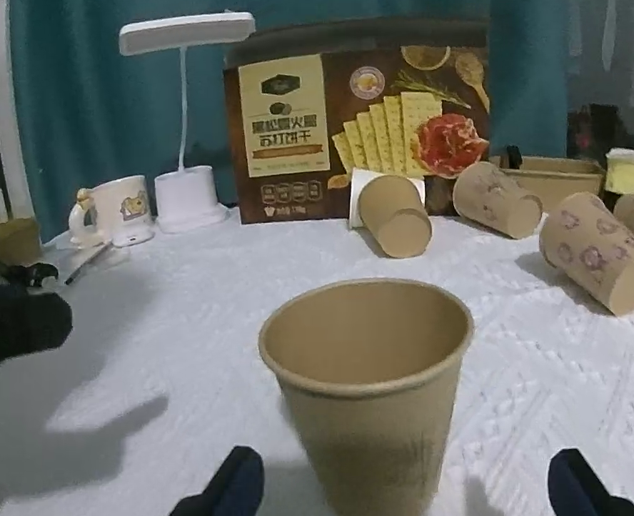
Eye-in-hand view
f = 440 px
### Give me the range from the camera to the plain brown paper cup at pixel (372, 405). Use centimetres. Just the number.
12.0

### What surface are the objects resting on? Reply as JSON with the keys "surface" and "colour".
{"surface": "cloth-covered table", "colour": "white"}

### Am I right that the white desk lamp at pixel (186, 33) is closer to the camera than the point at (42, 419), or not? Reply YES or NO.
NO

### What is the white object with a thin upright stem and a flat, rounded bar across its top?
It is a small desk lamp.

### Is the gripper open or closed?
It is open.

